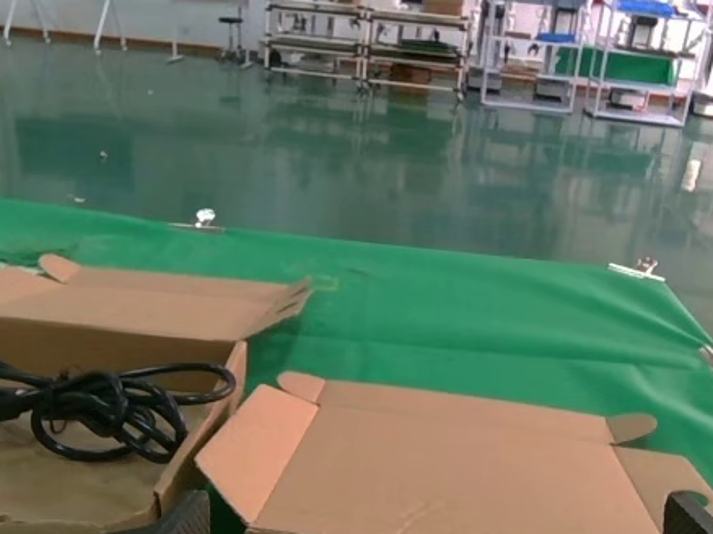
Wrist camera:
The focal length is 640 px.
The camera sees the lid @ (445,479) at a depth of 0.40 meters.
The actual distance between the surface at (205,17) and the lid @ (445,479) is close to 6.39 meters.
Behind the surface at (398,233), at a greater camera distance, sits the surface at (673,106), by 2.46 meters.
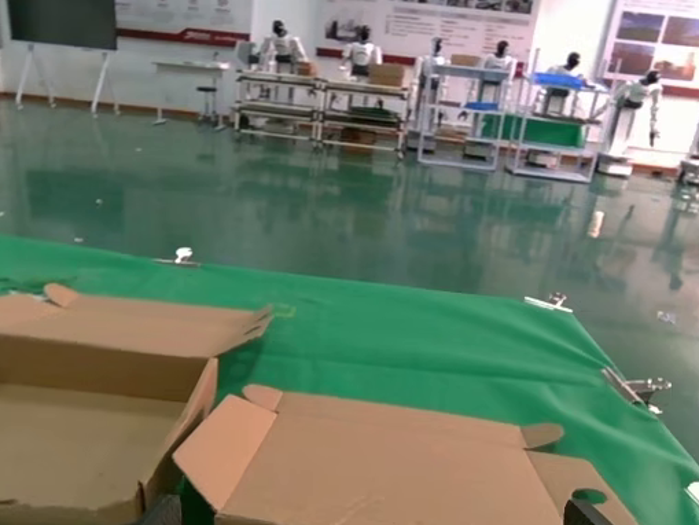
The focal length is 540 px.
The camera sees the surface at (654,437) at a depth of 0.54 meters.
The actual distance between the surface at (637,57) and the surface at (548,182) is close to 1.79 meters.
Behind the surface at (19,179), at a greater camera distance, sits the surface at (637,57), by 2.11 meters.
